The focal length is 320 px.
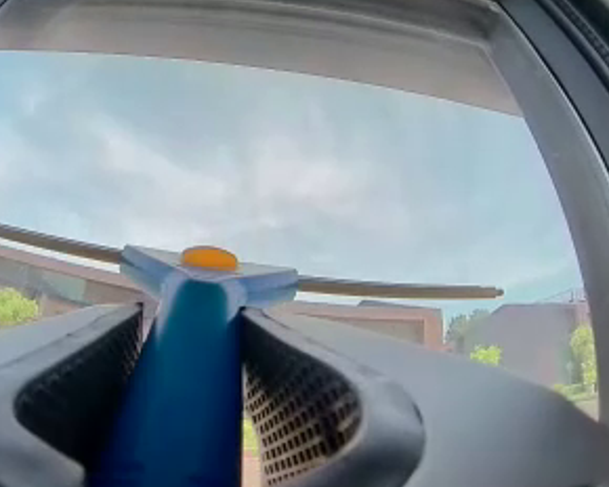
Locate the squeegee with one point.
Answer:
(160,452)

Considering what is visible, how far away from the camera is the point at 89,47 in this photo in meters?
0.323

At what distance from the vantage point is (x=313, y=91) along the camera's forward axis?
401mm

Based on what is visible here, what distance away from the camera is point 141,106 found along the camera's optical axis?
33.7 centimetres

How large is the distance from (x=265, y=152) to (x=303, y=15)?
261 mm

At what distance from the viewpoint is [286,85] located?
39.3 cm

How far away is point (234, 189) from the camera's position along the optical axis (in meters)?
0.344

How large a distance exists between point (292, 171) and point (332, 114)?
103 mm

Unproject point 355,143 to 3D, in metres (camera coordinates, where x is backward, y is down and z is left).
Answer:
(-0.394, -0.120, -0.068)

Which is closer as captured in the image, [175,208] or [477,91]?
[175,208]

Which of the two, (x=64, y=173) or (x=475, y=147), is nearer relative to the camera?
(x=64, y=173)

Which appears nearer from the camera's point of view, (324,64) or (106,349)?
(106,349)

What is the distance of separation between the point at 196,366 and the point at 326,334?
3.5 cm

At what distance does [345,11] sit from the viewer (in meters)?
0.440

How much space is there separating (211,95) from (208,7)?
0.180m

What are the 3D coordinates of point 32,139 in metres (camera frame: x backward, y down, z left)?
(-0.282, -0.116, 0.335)

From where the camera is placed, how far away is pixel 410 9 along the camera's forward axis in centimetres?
46.4

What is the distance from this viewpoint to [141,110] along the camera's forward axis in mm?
336
